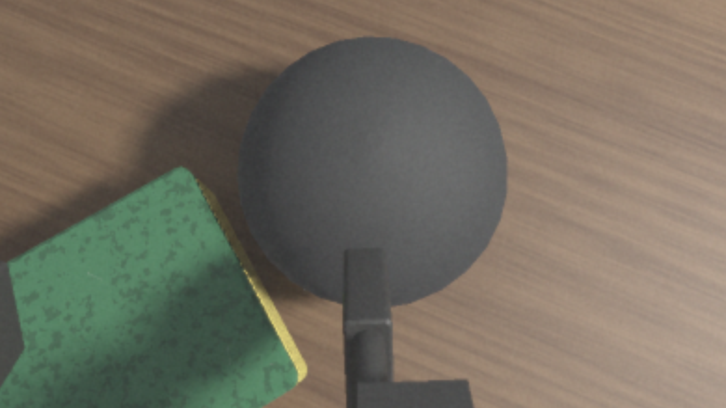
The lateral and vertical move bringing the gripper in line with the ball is 3.8 centimeters right and 2.1 centimeters up.
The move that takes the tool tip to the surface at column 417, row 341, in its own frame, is 5.2 centimeters right, 4.7 centimeters down and 4.9 centimeters forward.
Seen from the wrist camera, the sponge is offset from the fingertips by 2.4 centimeters left.
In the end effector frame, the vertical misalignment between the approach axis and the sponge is 3.0 centimeters down.
